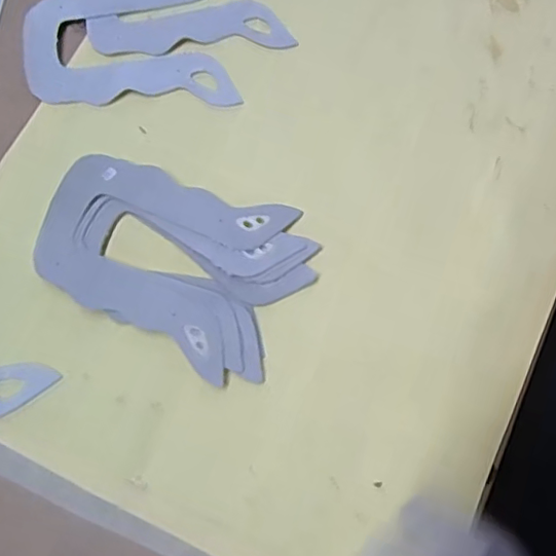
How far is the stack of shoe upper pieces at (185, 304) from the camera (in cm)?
31.7
